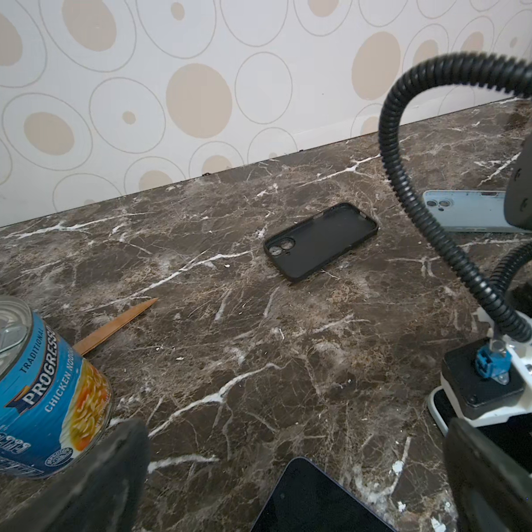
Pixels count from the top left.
Horizontally in the image, the wooden stick near column 109, row 329 is, relative to the black phone case near column 340, row 228, to the left.
the on-screen vertical direction for getting the black phone case near column 340, row 228 to the wooden stick near column 109, row 329 is down
